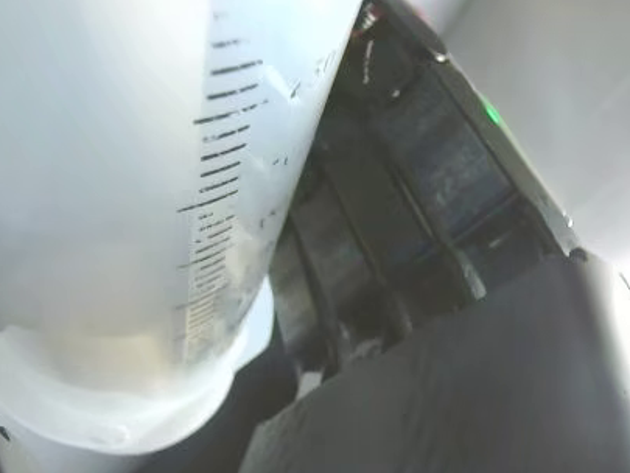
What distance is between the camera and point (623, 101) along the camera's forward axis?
1.179 ft

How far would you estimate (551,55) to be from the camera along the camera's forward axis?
364 millimetres

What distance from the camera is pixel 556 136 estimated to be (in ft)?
1.261

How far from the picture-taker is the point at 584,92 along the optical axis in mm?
365

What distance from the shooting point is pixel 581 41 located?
355 millimetres

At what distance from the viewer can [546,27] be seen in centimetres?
36.0

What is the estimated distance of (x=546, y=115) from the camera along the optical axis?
380 millimetres
